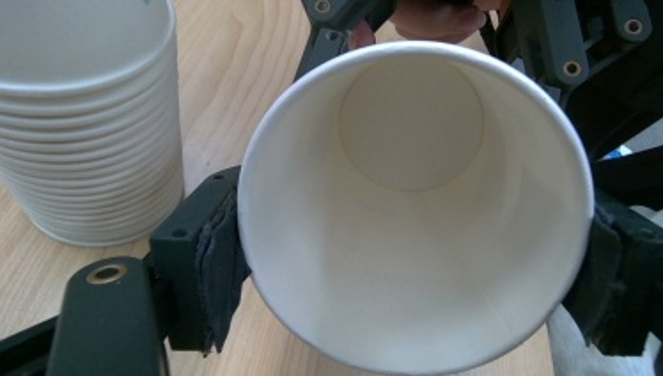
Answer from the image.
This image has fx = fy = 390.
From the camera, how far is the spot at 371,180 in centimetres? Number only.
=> 15.7
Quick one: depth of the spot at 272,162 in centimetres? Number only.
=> 8.9
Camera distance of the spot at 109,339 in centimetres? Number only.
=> 5.5
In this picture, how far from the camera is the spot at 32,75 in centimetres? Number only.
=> 10.7
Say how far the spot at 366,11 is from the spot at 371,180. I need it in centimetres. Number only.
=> 6.3
